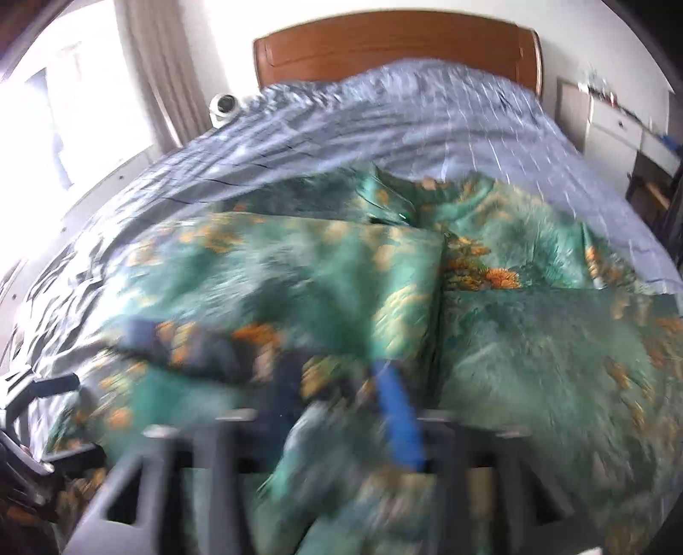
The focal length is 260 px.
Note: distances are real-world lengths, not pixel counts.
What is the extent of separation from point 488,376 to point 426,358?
39mm

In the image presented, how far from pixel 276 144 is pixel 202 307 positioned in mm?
518

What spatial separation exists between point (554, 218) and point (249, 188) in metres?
0.415

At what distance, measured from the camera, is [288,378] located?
0.129 metres

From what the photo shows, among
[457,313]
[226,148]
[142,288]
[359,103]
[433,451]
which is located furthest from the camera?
[359,103]

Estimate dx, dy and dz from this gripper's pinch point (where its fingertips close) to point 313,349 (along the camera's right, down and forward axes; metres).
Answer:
(-0.013, -0.008, 0.009)

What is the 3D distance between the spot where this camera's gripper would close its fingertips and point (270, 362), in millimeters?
36

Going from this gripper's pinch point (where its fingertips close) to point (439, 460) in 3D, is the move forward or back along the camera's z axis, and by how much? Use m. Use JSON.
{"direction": "back", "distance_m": 0.070}

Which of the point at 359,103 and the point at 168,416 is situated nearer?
the point at 168,416

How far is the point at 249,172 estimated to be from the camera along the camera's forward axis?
40.9cm

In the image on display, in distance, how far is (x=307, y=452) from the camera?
9.8 cm

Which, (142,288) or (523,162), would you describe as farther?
(523,162)

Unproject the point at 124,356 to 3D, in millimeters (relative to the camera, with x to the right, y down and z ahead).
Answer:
(-177, 51, 165)

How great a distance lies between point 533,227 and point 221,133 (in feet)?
3.646

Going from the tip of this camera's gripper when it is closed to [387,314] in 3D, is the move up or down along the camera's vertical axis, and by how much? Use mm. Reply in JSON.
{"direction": "up", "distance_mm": 26}

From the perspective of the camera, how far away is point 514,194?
223 mm

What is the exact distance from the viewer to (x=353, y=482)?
88mm

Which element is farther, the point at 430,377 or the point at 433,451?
the point at 430,377

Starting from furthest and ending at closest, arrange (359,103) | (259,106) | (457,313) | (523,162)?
(259,106)
(359,103)
(523,162)
(457,313)

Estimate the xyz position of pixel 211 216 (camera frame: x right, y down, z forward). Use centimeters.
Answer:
(-13.8, -8.8, 26.2)

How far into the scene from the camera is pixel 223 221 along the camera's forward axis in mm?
245

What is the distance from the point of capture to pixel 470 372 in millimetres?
124

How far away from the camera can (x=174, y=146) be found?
164.3cm

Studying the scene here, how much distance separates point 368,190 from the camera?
26.3 centimetres

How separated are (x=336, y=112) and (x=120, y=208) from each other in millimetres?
771

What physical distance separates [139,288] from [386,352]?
21.7cm

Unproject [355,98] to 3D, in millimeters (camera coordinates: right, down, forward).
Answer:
(92, -909, 967)
